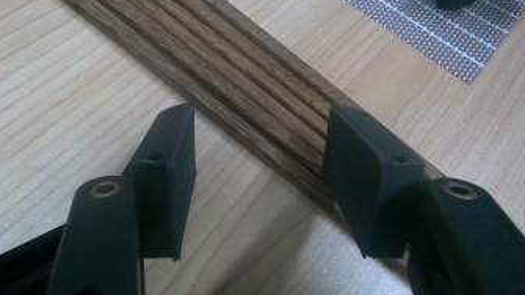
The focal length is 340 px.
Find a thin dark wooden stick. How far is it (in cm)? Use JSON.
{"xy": [155, 24], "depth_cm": 13.3}
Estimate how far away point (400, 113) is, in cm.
12.8
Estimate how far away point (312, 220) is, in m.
0.11
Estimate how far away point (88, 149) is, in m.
0.11
